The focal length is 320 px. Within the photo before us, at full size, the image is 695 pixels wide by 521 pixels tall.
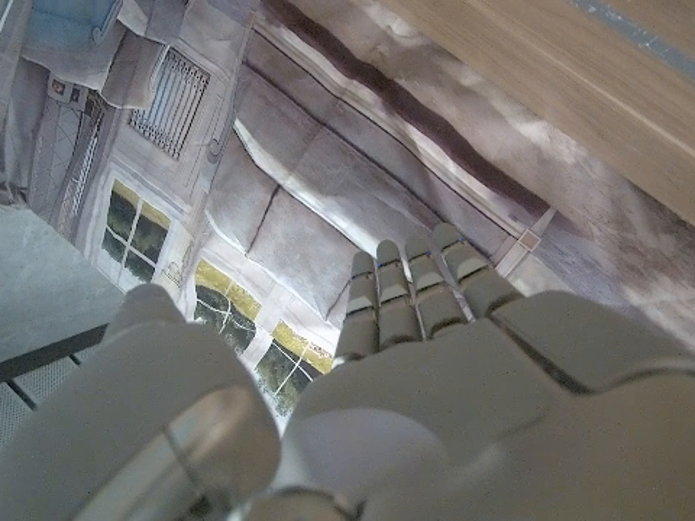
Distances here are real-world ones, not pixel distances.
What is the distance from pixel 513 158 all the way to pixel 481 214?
9.2 cm

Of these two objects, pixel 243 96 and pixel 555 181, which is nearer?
pixel 555 181

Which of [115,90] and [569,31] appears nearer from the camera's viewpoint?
[569,31]

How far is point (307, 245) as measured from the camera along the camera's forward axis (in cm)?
58.3

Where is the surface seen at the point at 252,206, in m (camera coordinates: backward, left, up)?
(-0.589, 0.166, 0.088)

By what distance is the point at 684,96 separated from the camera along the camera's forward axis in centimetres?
23.8

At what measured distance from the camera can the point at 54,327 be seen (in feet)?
4.168

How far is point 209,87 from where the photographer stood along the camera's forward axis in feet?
2.262

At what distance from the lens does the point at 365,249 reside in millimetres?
544

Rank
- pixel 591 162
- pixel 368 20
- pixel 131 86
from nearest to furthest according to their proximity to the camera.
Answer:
pixel 591 162
pixel 368 20
pixel 131 86

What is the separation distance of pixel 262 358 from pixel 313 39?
1.943 ft

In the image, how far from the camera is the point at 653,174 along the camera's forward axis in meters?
0.376

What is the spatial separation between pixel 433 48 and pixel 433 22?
0.064 meters

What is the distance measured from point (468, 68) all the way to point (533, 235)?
263mm

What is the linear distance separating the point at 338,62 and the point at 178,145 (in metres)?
0.402

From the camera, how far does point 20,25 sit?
2.381 feet

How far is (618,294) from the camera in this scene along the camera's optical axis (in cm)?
46.2

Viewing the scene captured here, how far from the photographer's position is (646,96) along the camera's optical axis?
0.882 ft

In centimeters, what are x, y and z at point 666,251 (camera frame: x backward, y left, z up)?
(-44.2, -46.3, 1.2)

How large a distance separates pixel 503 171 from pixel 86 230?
0.958m

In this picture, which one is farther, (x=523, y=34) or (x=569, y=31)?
(x=523, y=34)

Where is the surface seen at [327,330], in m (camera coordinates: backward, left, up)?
(-0.598, 0.034, -0.119)

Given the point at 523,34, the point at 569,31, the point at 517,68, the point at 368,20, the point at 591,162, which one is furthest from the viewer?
the point at 368,20
